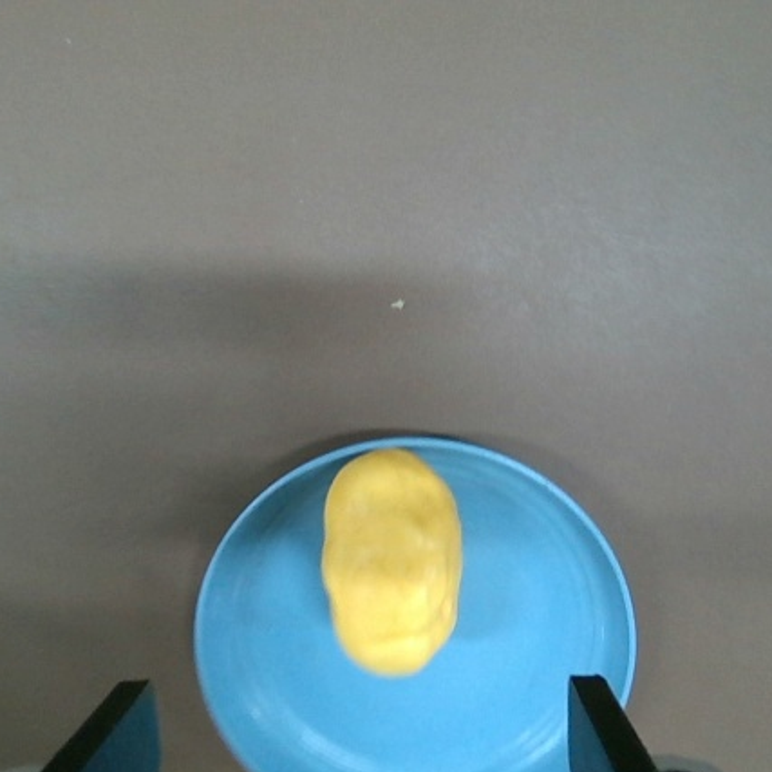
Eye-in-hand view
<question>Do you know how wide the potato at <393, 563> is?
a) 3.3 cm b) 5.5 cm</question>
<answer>b</answer>
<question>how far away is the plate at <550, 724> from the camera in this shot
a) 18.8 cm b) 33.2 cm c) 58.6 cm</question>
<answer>b</answer>
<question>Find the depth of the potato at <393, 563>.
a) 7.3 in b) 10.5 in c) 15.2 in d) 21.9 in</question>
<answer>b</answer>
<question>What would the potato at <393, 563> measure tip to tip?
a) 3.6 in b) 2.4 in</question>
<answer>a</answer>
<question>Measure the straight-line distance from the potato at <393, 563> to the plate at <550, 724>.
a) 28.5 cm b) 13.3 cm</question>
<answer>b</answer>
